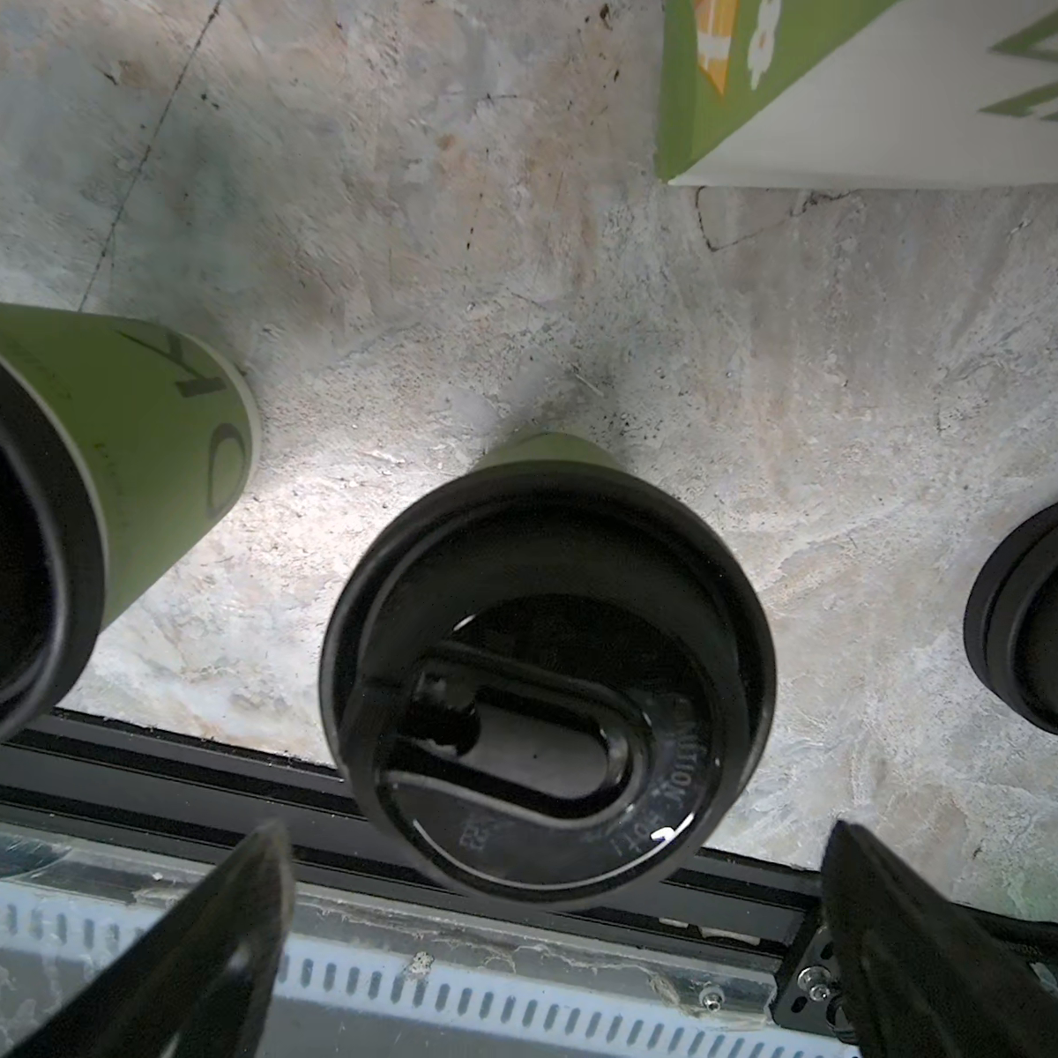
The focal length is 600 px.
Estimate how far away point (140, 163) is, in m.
0.182
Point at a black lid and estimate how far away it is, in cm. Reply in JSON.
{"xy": [546, 663], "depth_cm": 9.9}
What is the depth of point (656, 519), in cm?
10.6
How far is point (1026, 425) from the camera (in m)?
0.214
